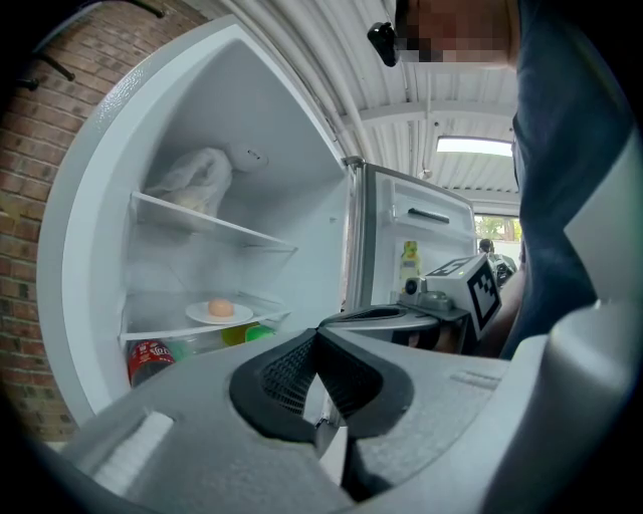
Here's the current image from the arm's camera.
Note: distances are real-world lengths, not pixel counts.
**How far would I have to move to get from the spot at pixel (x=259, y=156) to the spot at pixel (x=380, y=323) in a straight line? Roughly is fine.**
approx. 437 millimeters

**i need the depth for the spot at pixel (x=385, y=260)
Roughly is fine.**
approx. 360 millimeters

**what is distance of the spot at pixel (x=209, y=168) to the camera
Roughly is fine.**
approx. 273 millimeters

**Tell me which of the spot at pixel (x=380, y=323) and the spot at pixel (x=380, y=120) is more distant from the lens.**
the spot at pixel (x=380, y=120)

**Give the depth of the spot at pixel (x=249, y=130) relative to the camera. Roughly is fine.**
approx. 254 millimeters

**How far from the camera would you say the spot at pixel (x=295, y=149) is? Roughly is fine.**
approx. 324 millimeters

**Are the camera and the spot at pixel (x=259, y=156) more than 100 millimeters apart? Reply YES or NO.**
YES

